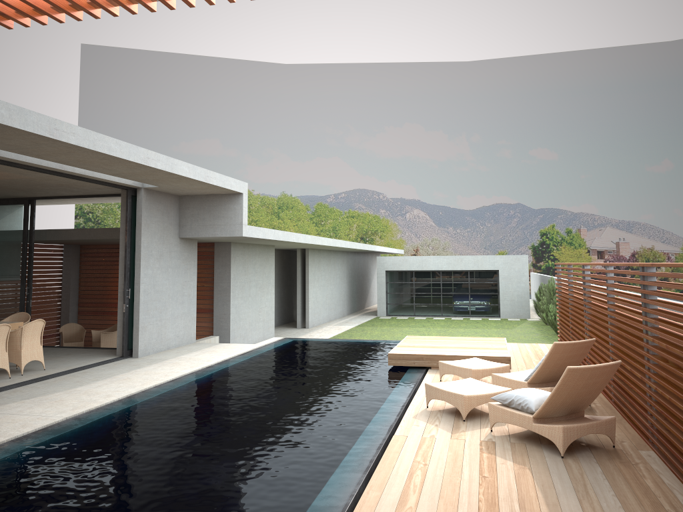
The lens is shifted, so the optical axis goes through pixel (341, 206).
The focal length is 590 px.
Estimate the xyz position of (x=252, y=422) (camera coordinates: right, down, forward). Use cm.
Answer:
(-100, 242, 660)

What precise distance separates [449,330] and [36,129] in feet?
56.1

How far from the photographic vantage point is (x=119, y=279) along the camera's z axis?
11.5 m

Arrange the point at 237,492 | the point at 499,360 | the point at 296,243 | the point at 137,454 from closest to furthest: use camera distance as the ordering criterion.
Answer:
1. the point at 237,492
2. the point at 137,454
3. the point at 499,360
4. the point at 296,243

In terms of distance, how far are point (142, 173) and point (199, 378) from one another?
3.46m

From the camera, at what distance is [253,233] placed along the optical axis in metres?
13.0

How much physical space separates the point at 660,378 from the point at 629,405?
4.39 ft

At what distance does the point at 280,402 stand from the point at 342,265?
19.9 meters

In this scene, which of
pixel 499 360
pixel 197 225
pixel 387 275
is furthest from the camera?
pixel 387 275

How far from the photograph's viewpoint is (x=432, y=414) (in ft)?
22.5

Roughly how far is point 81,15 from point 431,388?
18.5 ft

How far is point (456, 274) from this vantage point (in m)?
26.9

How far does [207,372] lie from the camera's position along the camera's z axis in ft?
31.9

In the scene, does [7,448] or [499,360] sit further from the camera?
[499,360]

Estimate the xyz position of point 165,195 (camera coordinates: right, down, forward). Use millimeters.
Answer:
(-3689, -228, 12325)

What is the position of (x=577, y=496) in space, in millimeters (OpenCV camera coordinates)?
(1777, 2179, 4429)

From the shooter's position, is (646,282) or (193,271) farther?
(193,271)

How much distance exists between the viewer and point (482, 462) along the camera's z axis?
17.1ft

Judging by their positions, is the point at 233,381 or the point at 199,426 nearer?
the point at 199,426

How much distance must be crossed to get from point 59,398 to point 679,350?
24.0ft

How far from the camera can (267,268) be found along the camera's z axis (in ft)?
58.9

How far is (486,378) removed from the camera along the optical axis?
354 inches

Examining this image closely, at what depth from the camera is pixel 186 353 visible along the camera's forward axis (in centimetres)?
1181
